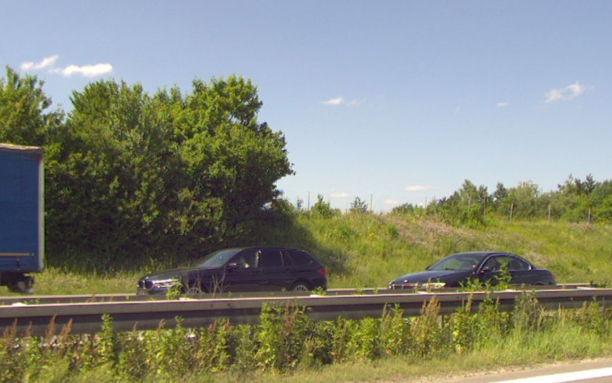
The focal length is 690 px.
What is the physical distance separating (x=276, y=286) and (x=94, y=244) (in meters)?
10.5

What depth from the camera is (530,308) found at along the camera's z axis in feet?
34.9

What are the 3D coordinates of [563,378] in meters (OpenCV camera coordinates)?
(2.76, 1.95, 7.77)

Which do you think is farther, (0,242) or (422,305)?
(0,242)

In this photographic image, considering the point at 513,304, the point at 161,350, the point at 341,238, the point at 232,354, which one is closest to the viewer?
the point at 232,354

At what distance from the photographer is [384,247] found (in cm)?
4056

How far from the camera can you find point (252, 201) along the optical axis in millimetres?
35865

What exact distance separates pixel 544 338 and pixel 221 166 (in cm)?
2516

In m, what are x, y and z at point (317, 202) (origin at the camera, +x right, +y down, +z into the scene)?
(0.59, 0.63, 42.27)

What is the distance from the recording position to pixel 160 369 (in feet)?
22.6

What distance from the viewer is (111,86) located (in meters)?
32.9

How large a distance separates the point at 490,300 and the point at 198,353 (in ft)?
15.7

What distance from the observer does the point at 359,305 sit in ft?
29.7

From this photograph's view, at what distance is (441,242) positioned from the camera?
4384 centimetres

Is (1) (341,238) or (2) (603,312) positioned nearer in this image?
(2) (603,312)

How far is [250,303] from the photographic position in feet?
26.3

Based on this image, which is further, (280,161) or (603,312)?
(280,161)

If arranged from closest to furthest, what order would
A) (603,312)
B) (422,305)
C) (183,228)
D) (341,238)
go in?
(422,305)
(603,312)
(183,228)
(341,238)

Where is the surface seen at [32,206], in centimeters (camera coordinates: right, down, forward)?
(-707, 35, 1725)

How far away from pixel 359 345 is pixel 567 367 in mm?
2385

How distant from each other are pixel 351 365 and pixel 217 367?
4.96 feet

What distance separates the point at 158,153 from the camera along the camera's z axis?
39074mm

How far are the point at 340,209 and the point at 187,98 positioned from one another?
11.2 m
